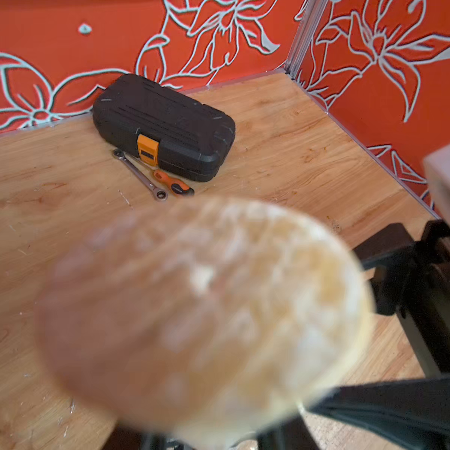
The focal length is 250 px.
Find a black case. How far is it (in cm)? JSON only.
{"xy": [137, 107], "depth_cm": 45.0}
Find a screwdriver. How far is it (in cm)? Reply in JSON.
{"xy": [179, 188], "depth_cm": 44.1}
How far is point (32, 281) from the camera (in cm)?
34.5
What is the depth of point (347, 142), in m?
0.634
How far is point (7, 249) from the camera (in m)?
0.359
